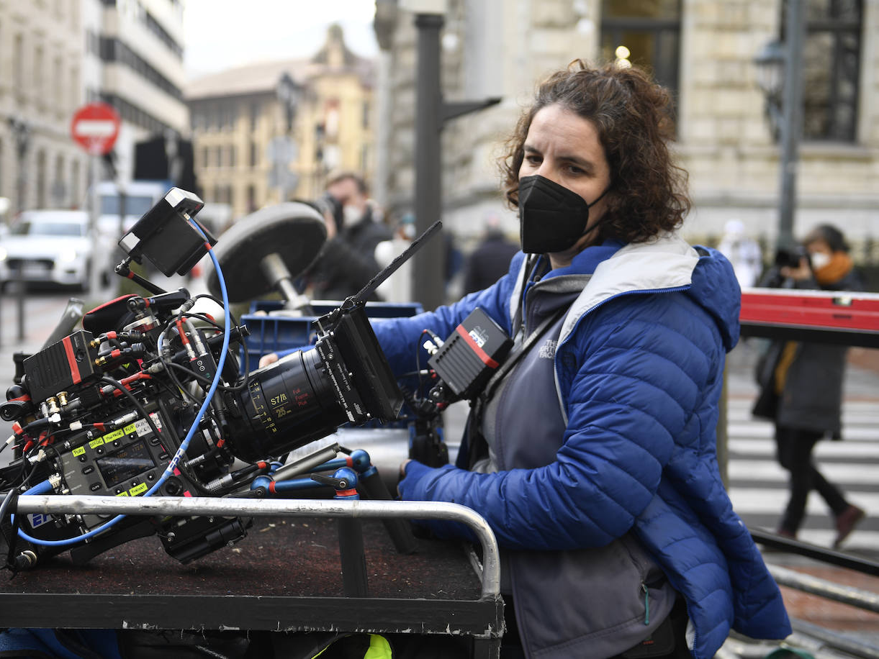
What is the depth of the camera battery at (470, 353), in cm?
207.2
